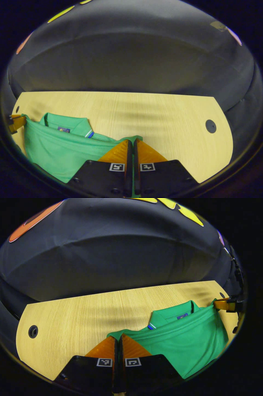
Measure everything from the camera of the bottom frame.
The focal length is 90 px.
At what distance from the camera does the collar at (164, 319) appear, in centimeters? approx. 21.3 cm
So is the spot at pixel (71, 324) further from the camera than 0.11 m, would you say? yes
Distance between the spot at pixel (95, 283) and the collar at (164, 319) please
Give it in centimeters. approx. 21.0 cm
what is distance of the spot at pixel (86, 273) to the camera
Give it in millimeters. approx. 185 mm
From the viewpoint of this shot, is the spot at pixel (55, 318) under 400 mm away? yes
